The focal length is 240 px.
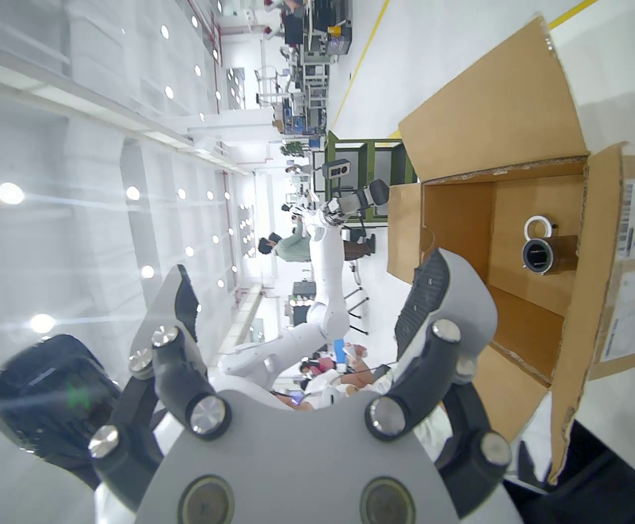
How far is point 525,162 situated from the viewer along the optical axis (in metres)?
0.228

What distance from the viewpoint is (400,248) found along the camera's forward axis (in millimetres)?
553

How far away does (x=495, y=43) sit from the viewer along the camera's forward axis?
3.325 ft

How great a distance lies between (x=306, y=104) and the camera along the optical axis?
212.90 inches

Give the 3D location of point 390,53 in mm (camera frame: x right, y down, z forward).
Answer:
(799, -1927, 2179)

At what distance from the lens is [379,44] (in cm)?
244.1

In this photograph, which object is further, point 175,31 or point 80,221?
point 175,31

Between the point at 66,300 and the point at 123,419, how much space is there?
4845mm

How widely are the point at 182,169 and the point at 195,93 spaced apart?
182.3 cm

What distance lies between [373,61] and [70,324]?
551.2 centimetres

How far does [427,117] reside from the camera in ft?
1.118

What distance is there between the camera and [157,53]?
13.679 feet

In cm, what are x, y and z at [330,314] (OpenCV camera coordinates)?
(5.9, 17.9, 67.7)

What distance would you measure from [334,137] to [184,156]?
200.23 inches

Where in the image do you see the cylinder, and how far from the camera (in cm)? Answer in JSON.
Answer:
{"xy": [548, 254], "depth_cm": 30.4}

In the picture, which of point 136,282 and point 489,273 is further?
point 136,282

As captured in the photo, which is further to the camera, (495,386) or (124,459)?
(495,386)

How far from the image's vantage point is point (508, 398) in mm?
257
